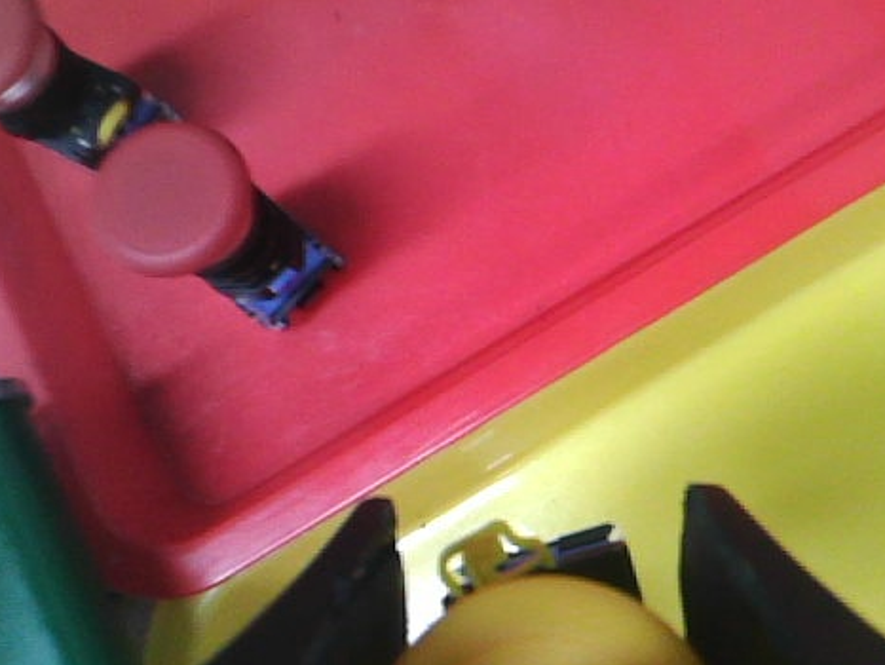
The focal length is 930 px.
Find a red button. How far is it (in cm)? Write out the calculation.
Pixel: (173, 194)
Edge pixels: (95, 199), (253, 199)
Span in the image = 253 - 95 = 158 px
Real span ≈ 3.6 cm
Distance from the camera = focal length · real span / span in the image = 930 · 3.6 / 158 = 21.2 cm
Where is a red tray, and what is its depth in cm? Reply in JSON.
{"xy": [553, 99], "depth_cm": 29.9}
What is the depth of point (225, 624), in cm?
24.7
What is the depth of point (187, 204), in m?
0.221
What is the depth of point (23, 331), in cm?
27.2
